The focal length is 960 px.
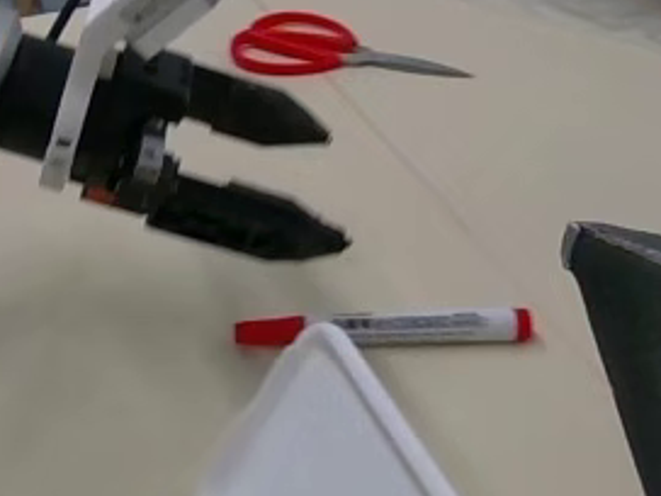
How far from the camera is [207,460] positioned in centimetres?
37.3

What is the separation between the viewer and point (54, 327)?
42.9cm

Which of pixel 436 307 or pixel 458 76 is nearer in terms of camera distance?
pixel 436 307

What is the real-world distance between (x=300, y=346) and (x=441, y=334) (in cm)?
11.6

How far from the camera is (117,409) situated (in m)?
0.390

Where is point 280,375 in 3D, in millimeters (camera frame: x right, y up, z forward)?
(-18, -43, 336)

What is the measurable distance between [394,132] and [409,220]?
0.304ft

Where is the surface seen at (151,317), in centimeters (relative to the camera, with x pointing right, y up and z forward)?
(-8.1, -3.2, 43.4)

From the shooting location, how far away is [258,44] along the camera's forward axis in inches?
27.28

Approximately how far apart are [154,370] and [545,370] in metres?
0.160

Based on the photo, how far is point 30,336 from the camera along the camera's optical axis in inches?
16.63

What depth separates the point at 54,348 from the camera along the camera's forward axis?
417 millimetres

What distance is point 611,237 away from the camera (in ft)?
0.341

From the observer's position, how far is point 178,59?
36.4 cm

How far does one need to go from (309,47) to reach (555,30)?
0.170 metres

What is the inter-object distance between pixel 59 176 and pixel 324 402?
0.410 ft

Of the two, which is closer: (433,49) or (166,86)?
(166,86)

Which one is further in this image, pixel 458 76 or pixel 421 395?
pixel 458 76

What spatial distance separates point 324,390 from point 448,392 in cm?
10.3

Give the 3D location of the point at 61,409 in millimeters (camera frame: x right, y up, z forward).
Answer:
(-110, -67, 389)

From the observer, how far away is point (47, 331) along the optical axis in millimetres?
426
